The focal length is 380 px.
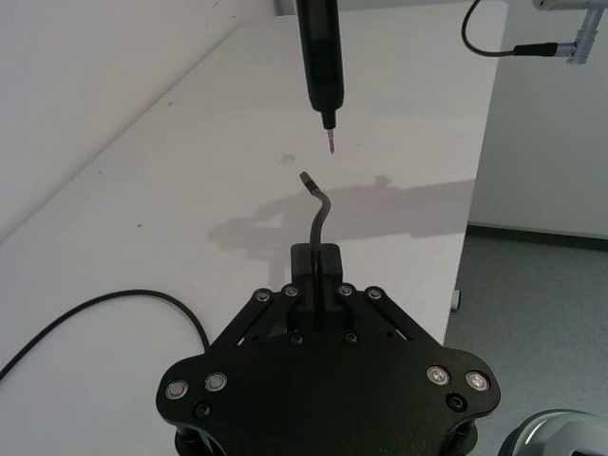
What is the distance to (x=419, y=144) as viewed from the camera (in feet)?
1.407

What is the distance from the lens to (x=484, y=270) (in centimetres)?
112.3

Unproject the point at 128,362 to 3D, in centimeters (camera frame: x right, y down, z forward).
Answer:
(-14.5, 11.0, 30.8)

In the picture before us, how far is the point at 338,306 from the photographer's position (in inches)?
5.64

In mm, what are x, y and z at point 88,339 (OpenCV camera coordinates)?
(-190, 97, 328)

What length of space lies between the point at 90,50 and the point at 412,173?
1.493ft

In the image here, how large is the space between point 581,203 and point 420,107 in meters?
0.826

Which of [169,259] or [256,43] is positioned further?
[256,43]

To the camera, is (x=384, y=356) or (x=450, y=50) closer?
(x=384, y=356)

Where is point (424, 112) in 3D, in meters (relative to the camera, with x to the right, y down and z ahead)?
(0.153, -0.148, 0.471)

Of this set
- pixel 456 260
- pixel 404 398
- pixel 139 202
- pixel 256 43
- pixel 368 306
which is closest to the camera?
pixel 404 398

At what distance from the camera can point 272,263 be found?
0.349 m

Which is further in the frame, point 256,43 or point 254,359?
point 256,43

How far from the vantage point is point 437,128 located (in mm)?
445

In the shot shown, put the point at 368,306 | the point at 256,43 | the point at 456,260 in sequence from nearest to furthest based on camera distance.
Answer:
the point at 368,306
the point at 456,260
the point at 256,43

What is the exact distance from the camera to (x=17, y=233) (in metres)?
0.446

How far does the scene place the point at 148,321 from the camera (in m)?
0.334

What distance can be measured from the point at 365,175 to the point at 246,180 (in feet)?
0.452

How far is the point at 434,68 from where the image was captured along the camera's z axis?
54.6cm

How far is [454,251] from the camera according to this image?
0.323m

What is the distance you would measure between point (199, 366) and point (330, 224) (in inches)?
10.84

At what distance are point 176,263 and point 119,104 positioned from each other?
0.330m
